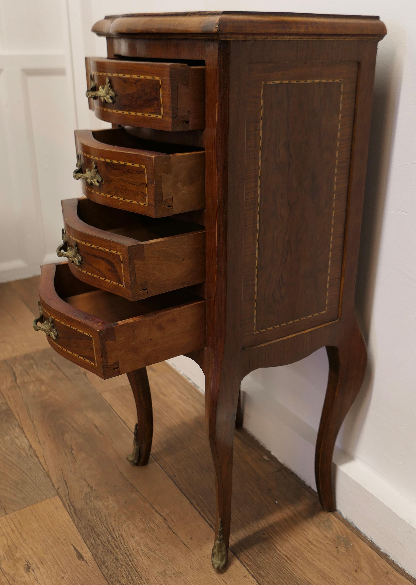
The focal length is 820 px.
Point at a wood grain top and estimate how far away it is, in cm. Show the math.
Position in the image: (241, 26)
Edges: (94, 26), (384, 26)
Span in the image = 384 - 94 = 290 px
True span: about 36.2 cm
Depth = focal length * true span / span in the image = 820 * 36.2 / 290 = 102.4 cm
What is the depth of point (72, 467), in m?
1.47
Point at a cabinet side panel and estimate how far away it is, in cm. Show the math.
Position in the image: (295, 196)
Edges: (285, 334), (306, 65)
Span in the image = sqrt((306 - 285)^2 + (334 - 65)^2) = 270 px
True span: about 36.9 cm
Depth = focal length * true span / span in the image = 820 * 36.9 / 270 = 112.1 cm
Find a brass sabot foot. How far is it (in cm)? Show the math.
Position in the image: (219, 550)
Edges: (218, 570), (220, 518)
Span in the image = sqrt((220 - 218)^2 + (570 - 518)^2) = 52 px
True span: about 7.9 cm
Depth = focal length * true span / span in the image = 820 * 7.9 / 52 = 124.6 cm
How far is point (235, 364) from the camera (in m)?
1.14
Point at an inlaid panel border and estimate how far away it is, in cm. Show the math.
Position in the image: (258, 193)
Edges: (285, 324), (306, 81)
Span in the image = sqrt((306 - 285)^2 + (324 - 81)^2) = 244 px
True span: about 32.7 cm
Depth = focal length * true span / span in the image = 820 * 32.7 / 244 = 109.9 cm
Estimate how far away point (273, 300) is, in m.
1.15
